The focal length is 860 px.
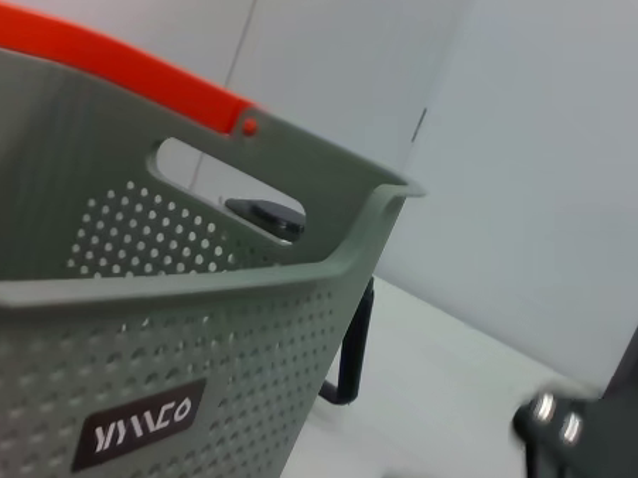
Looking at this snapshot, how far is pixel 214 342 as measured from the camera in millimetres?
308

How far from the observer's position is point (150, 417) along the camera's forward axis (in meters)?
0.292

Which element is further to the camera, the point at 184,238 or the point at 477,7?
the point at 477,7

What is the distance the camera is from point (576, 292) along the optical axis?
91.3 centimetres

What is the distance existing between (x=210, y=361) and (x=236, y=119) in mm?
215

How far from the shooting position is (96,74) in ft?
1.712

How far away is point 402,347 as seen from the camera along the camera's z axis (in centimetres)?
80.2

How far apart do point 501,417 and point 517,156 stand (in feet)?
1.104

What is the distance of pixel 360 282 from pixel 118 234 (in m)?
0.188

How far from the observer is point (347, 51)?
918mm

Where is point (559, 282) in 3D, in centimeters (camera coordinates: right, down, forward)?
(26.0, 4.7, 92.3)

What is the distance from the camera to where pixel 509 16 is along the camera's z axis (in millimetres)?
943

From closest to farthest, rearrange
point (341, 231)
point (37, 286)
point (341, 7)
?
point (37, 286)
point (341, 231)
point (341, 7)

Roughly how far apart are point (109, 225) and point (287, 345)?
205mm

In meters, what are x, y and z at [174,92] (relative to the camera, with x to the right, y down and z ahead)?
(-0.083, -0.085, 0.512)

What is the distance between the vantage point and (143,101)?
0.517m

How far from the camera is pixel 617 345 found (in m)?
0.892

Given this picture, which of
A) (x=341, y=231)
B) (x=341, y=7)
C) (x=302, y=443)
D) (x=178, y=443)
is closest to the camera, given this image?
(x=178, y=443)

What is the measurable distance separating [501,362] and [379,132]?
31.5 cm

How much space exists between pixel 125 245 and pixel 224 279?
0.249 meters

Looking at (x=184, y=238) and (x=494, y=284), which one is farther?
(x=494, y=284)

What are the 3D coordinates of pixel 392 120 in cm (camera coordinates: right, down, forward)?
(8.7, -13.9, 101.8)

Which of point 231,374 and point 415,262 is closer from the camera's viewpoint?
point 231,374
